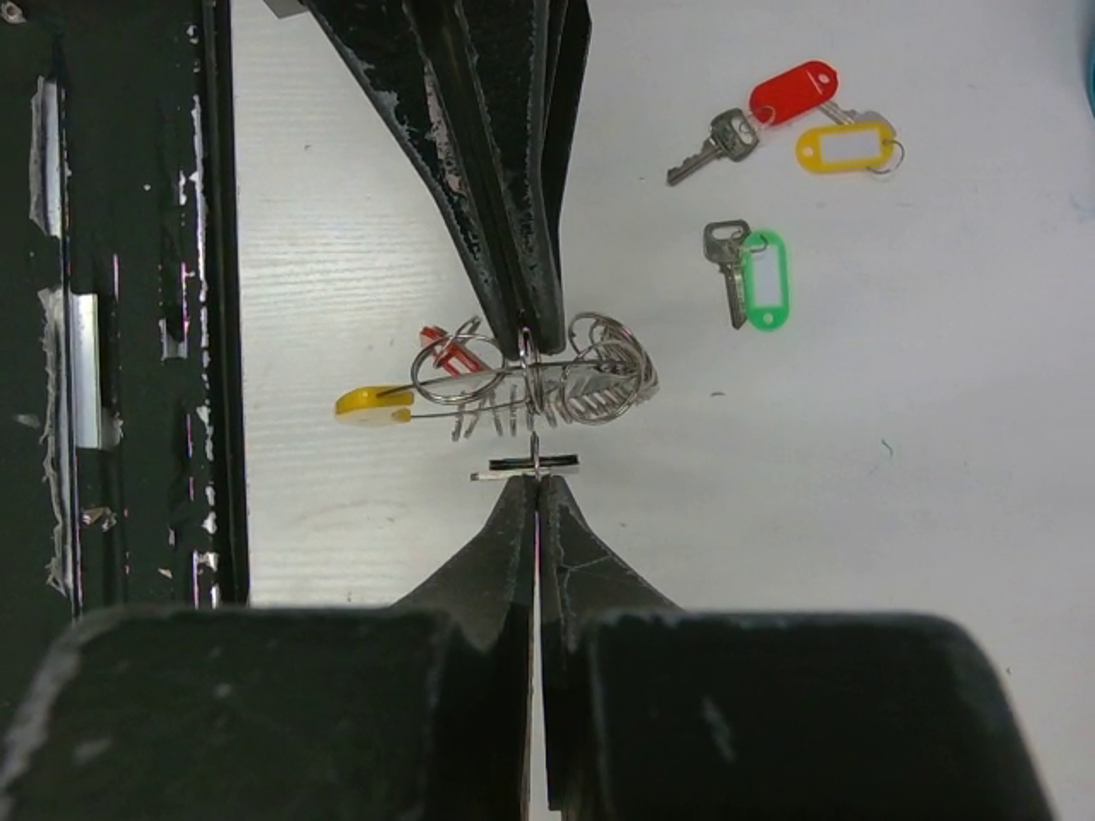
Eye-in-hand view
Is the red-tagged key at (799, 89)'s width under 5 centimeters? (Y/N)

Y

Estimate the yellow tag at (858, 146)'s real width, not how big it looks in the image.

It measures about 2.2 centimeters.

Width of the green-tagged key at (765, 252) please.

About 2.1 centimeters across.

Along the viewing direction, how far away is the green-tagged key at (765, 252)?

Depth: 32.3 centimeters.

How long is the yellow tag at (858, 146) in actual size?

Approximately 5.0 centimeters.

